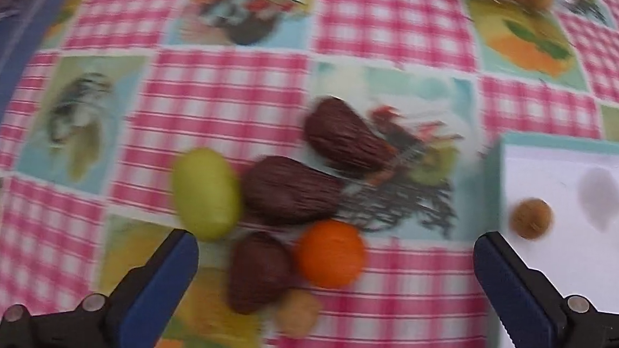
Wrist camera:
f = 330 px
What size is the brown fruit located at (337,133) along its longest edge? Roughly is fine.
approx. 5 centimetres
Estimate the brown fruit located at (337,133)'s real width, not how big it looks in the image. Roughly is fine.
approx. 3 centimetres
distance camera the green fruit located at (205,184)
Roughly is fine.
approx. 15 centimetres
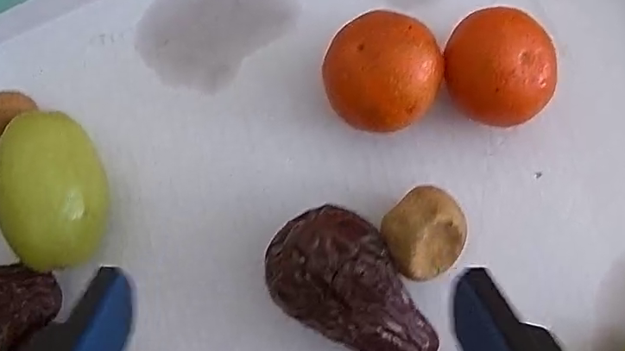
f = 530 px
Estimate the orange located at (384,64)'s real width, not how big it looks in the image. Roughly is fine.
approx. 3 centimetres
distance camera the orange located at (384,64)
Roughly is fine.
approx. 14 centimetres
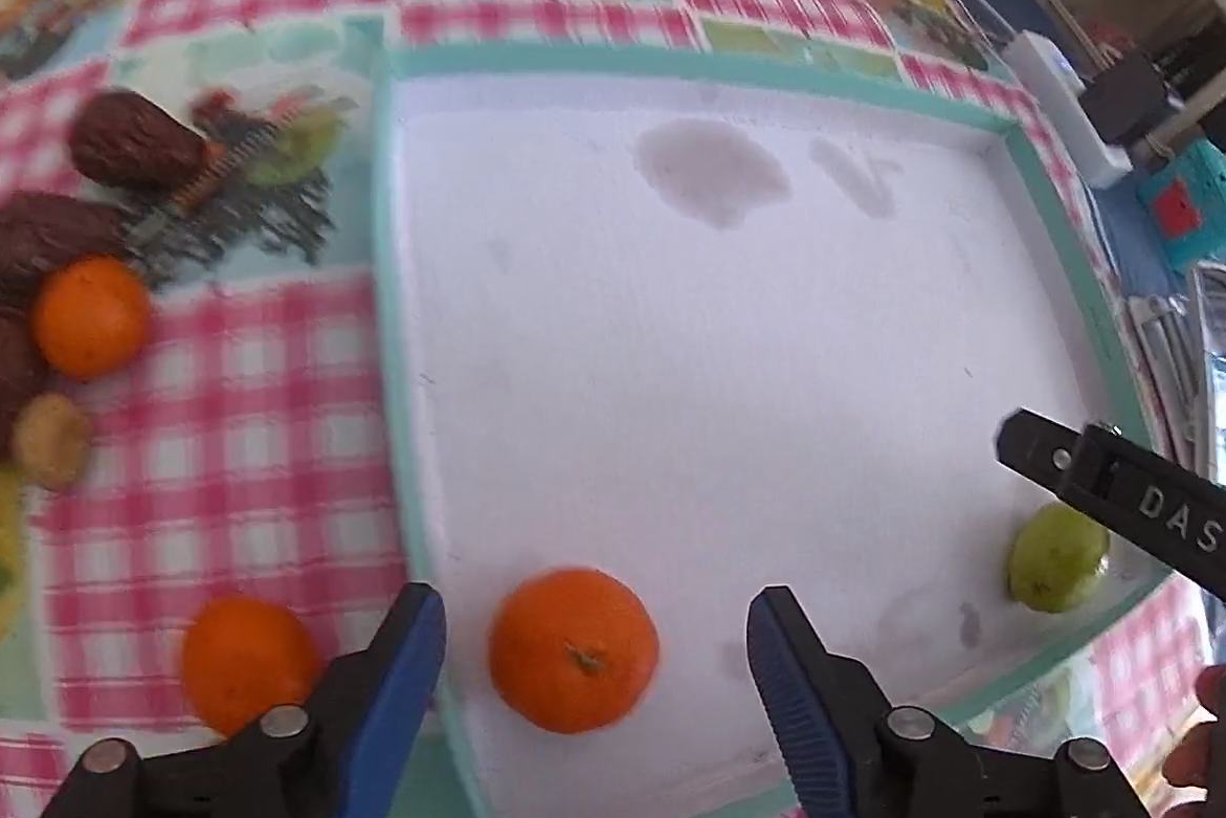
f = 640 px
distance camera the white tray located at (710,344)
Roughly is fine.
approx. 19 centimetres
